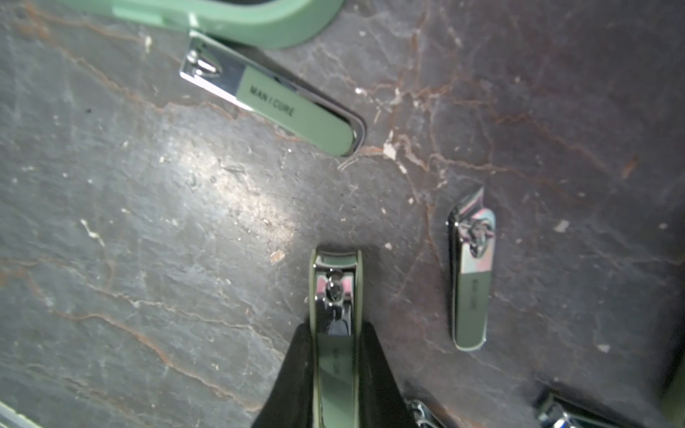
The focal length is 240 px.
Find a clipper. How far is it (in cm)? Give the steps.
Location: (215, 67)
Edge pixels: (187, 53), (361, 143)
Size in the image = √((361 - 187)² + (143 - 53)²) = 196 px
Real size ≈ 6.0 cm
Distance from the camera = focal length × real size / size in the image = 240 × 6.0 / 196 = 7.3 cm
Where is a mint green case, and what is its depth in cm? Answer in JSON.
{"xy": [269, 24], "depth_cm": 6.6}
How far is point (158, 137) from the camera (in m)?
0.084
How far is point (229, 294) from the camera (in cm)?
9.7
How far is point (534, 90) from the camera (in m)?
0.075
